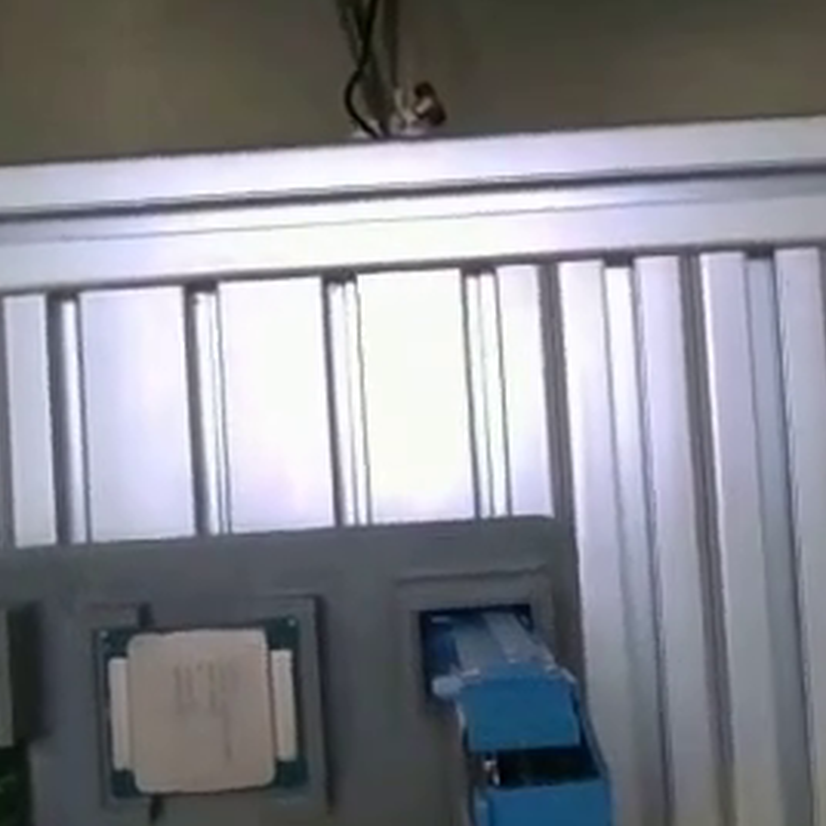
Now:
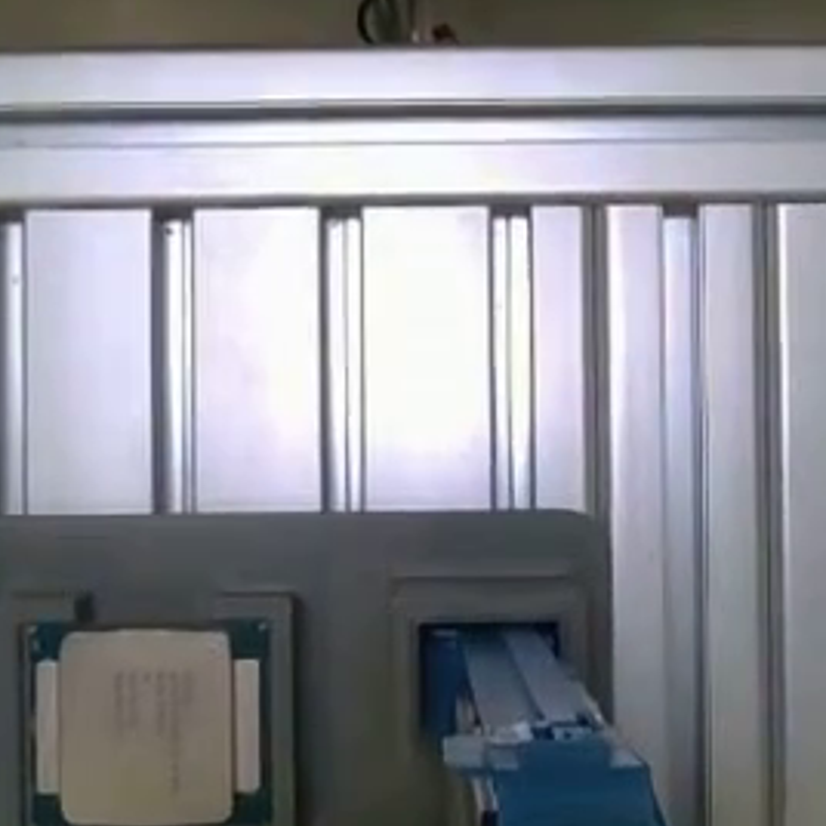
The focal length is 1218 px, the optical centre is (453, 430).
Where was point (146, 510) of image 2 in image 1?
[190, 532]
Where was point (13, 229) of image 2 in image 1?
[69, 307]
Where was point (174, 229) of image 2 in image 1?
[201, 299]
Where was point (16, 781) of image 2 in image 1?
[96, 760]
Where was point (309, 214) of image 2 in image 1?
[313, 281]
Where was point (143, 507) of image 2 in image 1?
[187, 530]
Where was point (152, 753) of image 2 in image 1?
[207, 730]
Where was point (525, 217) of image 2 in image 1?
[491, 275]
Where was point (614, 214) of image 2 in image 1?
[565, 268]
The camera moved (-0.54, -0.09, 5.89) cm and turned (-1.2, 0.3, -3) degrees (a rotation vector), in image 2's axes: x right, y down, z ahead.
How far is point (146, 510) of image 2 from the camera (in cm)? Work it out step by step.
Same point in image 1: (190, 532)
Lens distortion: small
With the camera's turn undone = (190, 532) rotated by (1.2, -0.3, 3) degrees = (179, 492)
Parallax in x = 179 - 146 = 33 px
Pixels from centre = 179 - 453 = -274 px
Depth = (focal length * move right - pixels from centre * move ahead) / parallax = (1218 * (-0.54) - (-274) * 5.89) / 33 = (-657.72 - (-1613.86)) / 33 = 956.14 / 33 = 29.0 cm
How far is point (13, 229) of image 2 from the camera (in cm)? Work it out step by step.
Same point in image 1: (69, 307)
Lens distortion: small
With the camera's turn undone = (69, 307) rotated by (1.2, -0.3, 3) degrees = (69, 261)
Parallax in x = 69 - 13 = 56 px
Pixels from centre = 69 - 453 = -384 px
Depth = (focal length * move right - pixels from centre * move ahead) / parallax = (1218 * (-0.54) - (-384) * 5.89) / 56 = (-657.72 - (-2261.76)) / 56 = 1604.04 / 56 = 28.6 cm
